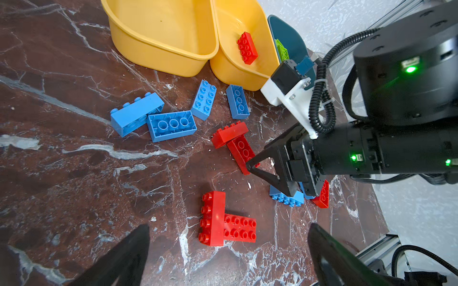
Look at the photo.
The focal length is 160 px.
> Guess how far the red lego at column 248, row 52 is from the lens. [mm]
391 mm
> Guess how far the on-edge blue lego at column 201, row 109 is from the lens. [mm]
274 mm
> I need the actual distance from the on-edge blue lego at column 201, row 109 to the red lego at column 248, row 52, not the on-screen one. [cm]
21.6 cm
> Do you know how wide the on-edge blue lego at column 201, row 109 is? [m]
0.031 m
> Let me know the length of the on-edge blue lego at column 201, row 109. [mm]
65 mm
